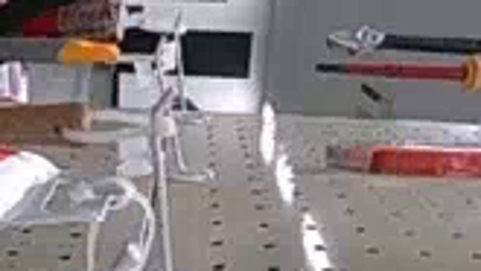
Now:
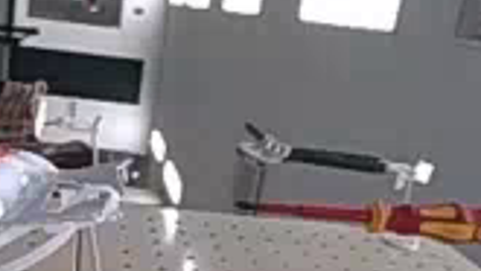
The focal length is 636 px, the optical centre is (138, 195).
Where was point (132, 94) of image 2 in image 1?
[242, 68]
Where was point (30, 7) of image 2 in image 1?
out of view
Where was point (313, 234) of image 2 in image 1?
[414, 130]
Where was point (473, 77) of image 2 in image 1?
out of view
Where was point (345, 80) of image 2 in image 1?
[469, 24]
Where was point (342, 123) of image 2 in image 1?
hidden
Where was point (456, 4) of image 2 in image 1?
out of view
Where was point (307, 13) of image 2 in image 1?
out of view
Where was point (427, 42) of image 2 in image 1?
out of view
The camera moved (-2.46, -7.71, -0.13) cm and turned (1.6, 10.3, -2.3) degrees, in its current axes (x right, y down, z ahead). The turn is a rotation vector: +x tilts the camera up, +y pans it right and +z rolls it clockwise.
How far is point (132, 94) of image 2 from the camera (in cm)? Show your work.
In image 1: (242, 68)
Lens distortion: small
Without the rotation = (242, 68) rotated by (-1.6, -10.3, 2.3) degrees = (131, 90)
Disparity in y = 90 - 94 = -4 px, too small to triangulate
Depth by eye ≈ 824.5 cm
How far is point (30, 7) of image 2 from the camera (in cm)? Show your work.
In image 1: out of view, so can't triangulate
Depth by eye ≈ 843.5 cm
